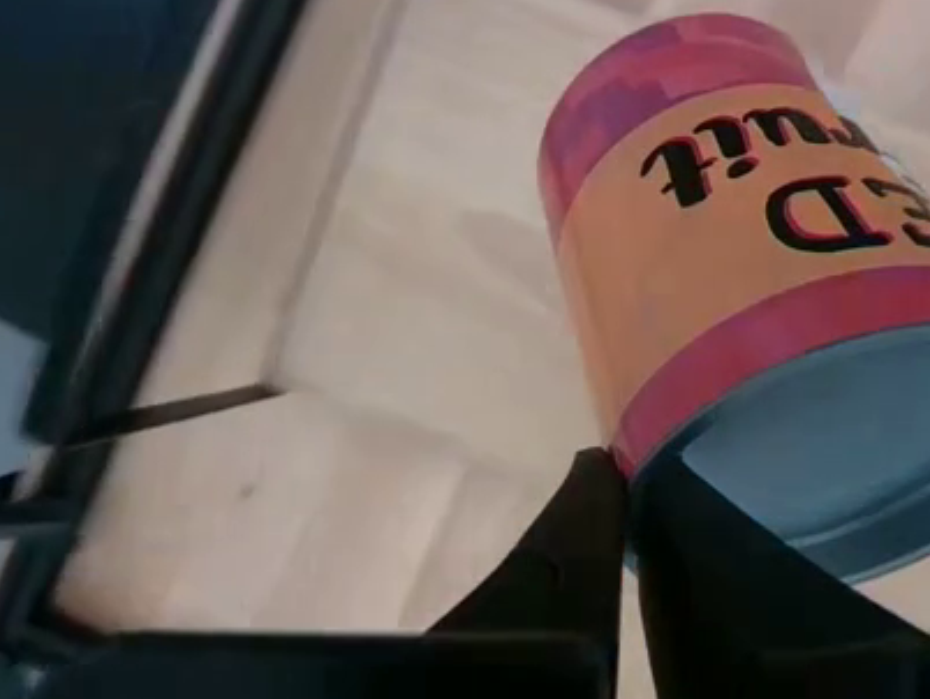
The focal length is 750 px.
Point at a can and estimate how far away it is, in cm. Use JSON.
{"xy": [820, 359], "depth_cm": 8.2}
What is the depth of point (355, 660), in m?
0.04
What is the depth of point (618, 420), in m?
0.10
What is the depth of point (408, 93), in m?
0.30
